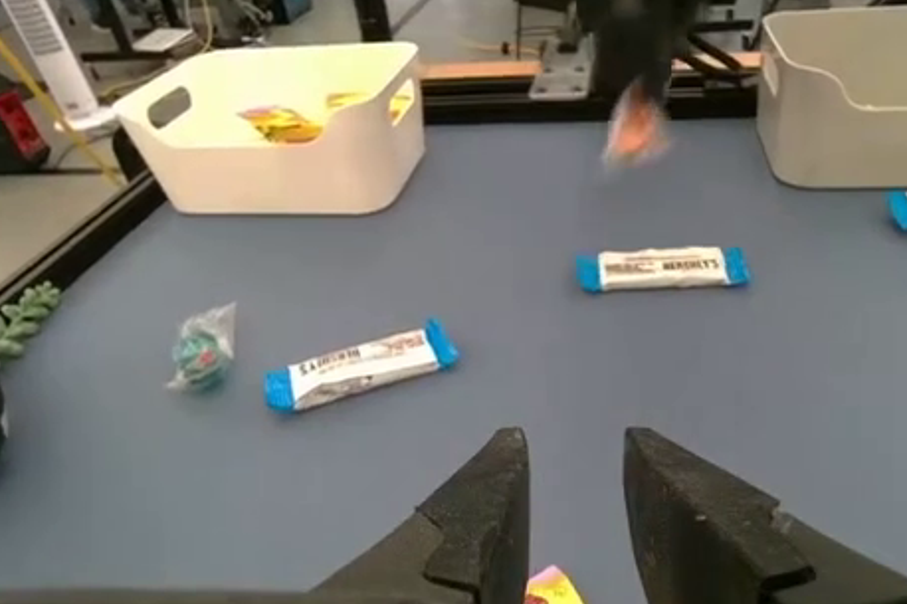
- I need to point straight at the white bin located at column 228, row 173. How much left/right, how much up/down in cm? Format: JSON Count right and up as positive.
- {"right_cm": -21.3, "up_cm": 2.4}
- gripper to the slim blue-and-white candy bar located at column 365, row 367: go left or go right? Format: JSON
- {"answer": "left"}
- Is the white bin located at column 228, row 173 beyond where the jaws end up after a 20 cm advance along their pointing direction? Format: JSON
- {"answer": true}
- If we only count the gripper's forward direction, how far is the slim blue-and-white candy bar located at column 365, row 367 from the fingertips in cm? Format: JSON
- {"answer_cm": 19.7}
